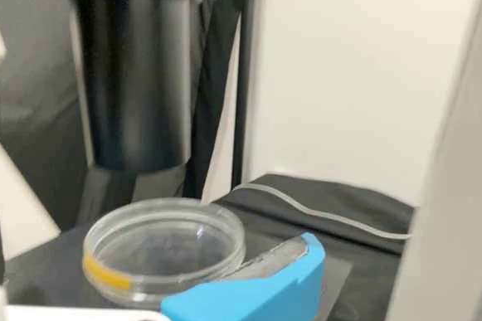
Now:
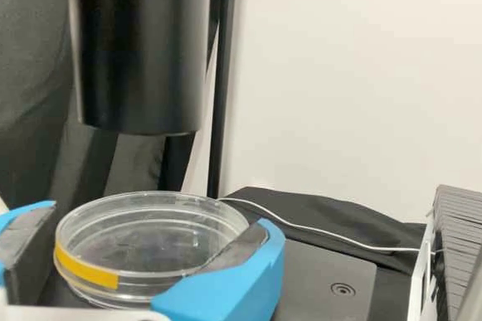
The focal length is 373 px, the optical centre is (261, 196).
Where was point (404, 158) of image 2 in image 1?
[419, 196]
